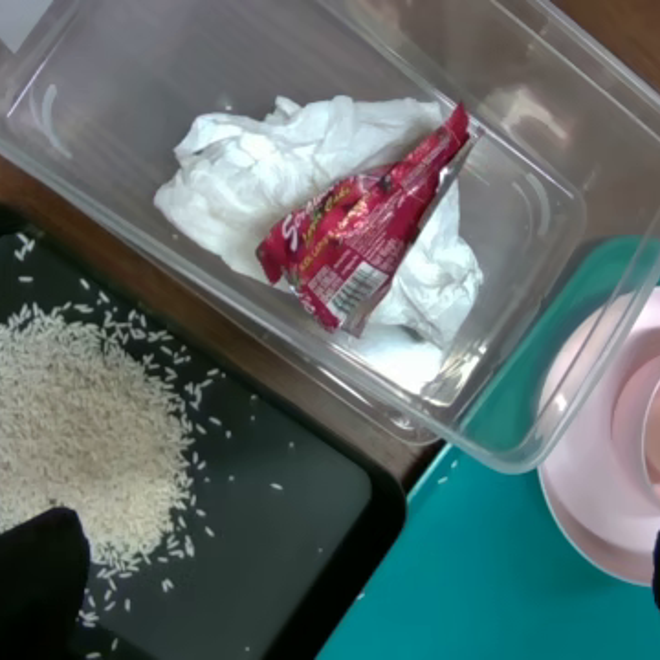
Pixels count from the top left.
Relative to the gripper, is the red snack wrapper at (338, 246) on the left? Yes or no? yes
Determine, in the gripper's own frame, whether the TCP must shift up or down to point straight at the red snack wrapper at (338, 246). down
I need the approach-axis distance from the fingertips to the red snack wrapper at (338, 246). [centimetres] 21.6 cm
